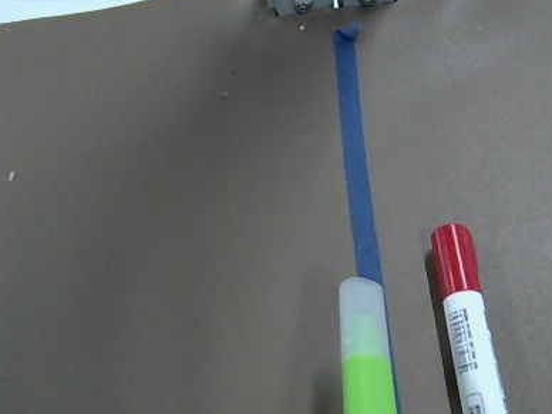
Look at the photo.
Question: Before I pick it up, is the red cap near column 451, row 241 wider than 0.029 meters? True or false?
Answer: False.

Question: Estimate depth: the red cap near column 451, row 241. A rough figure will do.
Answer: Around 0.26 meters.

